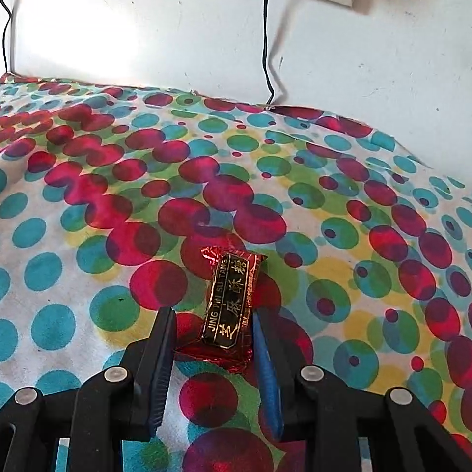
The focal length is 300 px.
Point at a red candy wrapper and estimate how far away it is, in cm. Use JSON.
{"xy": [222, 342], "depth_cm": 10.8}
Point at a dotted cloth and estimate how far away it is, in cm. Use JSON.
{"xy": [69, 220], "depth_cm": 16.7}
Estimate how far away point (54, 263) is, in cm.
14.7
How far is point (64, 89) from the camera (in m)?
0.303
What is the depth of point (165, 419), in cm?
10.2
